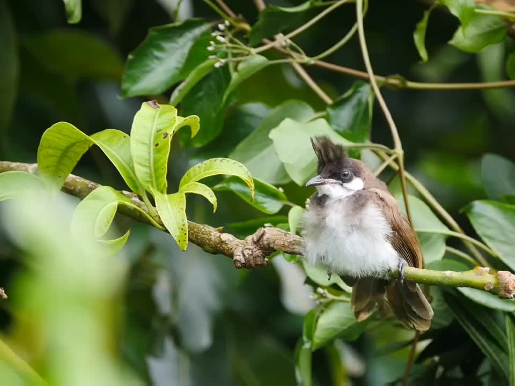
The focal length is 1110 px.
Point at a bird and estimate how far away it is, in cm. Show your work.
Location: (362, 237)
Edges: (311, 137), (416, 329)
Apparent size = sqrt((416 - 311)^2 + (329 - 137)^2) = 219 px
Physical size: about 15.7 cm
Depth = focal length * physical size / apparent size = 1110 * 15.7 / 219 = 79.6 cm
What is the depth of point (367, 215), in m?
0.801
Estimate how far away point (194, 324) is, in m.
1.105
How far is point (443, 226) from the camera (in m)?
0.816
